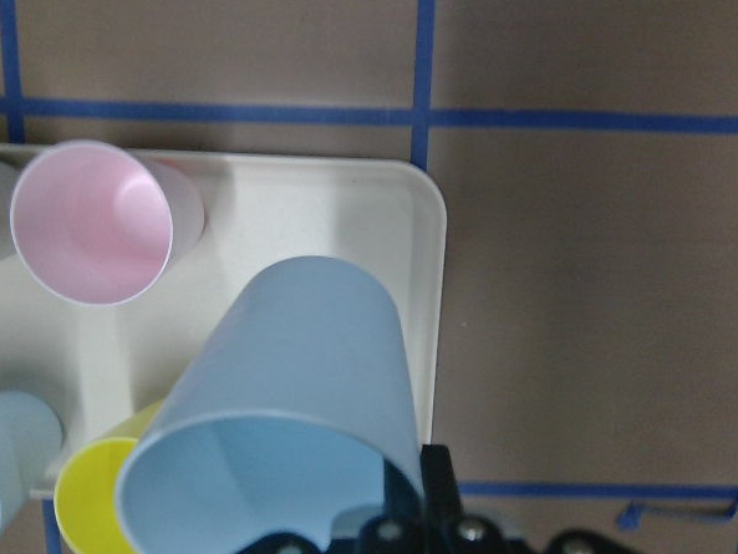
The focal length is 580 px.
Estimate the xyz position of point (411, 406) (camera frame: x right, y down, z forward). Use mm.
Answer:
(11, 34, 153)

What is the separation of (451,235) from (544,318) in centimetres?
8.0

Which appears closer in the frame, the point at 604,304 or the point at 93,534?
the point at 93,534

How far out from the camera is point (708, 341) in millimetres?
364

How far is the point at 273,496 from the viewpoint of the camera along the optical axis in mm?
169

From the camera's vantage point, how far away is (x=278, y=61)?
0.334 metres

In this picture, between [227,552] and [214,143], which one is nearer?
[227,552]

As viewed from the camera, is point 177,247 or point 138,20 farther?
point 138,20

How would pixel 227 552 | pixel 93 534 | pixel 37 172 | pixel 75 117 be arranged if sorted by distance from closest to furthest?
pixel 227 552, pixel 37 172, pixel 93 534, pixel 75 117

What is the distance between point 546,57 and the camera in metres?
0.331

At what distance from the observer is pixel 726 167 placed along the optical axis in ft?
1.120

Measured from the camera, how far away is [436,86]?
1.101 ft

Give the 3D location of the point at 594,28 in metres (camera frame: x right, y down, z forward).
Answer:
(0.129, -0.142, 0.327)

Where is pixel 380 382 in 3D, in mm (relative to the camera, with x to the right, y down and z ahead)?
(3, 26, 144)

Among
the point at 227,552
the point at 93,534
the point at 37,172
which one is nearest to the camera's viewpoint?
the point at 227,552

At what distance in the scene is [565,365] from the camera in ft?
1.210

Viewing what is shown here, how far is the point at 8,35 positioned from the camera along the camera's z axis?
0.335 m

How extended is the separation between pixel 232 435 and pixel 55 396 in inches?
10.21

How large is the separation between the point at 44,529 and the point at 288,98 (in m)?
0.331

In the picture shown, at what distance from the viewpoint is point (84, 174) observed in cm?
30.3

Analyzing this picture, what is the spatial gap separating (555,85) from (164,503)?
29.7 cm

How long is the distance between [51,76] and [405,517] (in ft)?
1.100
